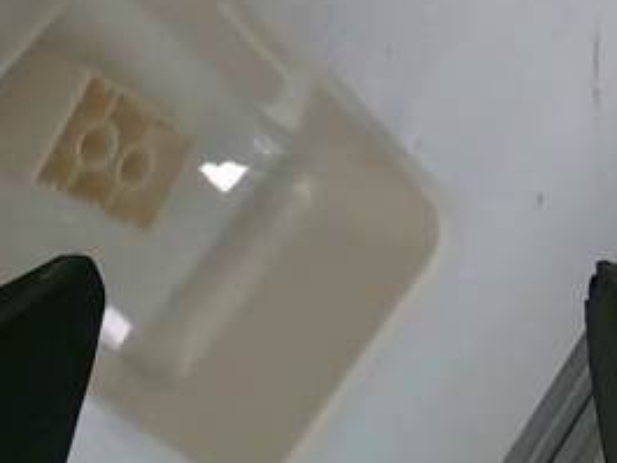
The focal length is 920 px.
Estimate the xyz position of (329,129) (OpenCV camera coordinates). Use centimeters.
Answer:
(0.6, -2.8, 25.0)

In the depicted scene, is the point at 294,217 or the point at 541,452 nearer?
the point at 294,217

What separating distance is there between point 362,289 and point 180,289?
5.6 centimetres

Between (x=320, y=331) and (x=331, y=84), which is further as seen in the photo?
(x=320, y=331)

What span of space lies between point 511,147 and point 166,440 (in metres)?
0.171

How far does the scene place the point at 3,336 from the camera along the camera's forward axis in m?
0.113

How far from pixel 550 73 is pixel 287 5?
115 millimetres

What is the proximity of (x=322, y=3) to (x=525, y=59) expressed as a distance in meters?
0.089

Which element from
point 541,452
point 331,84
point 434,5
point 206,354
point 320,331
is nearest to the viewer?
point 331,84

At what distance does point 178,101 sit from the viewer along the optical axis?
26.5 cm

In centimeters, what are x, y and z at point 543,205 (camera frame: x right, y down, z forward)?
(9.1, -1.0, 34.9)

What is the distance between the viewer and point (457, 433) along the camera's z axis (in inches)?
13.73

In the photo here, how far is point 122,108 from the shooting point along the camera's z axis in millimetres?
233

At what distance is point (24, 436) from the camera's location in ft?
0.400

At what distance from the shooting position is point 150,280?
0.893 ft

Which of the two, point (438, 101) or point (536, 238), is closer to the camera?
point (438, 101)

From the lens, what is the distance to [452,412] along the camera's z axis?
1.133 feet

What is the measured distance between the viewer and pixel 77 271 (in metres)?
0.141

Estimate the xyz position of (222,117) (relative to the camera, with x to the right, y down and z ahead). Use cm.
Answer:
(-2.5, -3.4, 27.3)

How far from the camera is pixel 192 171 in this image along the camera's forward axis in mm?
272

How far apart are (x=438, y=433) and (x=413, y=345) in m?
0.039

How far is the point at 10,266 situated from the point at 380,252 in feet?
0.332

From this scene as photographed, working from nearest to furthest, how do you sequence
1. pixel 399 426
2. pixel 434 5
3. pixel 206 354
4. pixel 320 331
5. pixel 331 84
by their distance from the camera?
pixel 331 84 → pixel 320 331 → pixel 206 354 → pixel 434 5 → pixel 399 426
